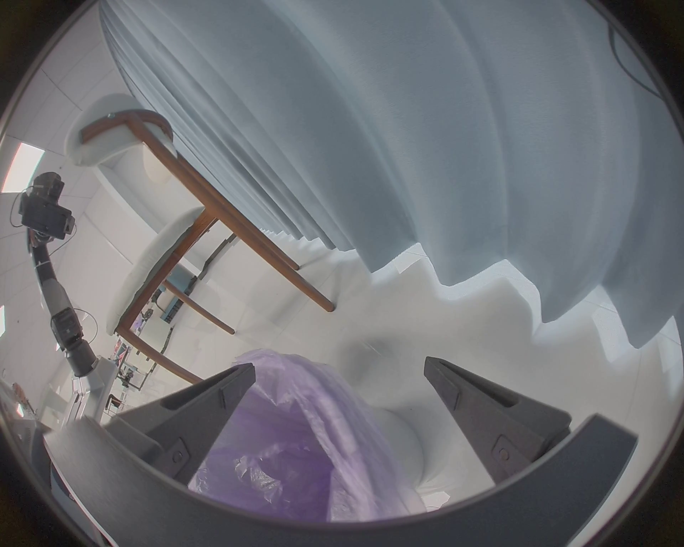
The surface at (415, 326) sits 337 millimeters from the camera.
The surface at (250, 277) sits 1087 millimeters from the camera.
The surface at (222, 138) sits 469 millimeters from the camera.
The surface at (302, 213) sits 587 millimeters from the camera.
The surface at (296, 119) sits 249 millimeters from the camera.
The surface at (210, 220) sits 329 millimeters from the camera.
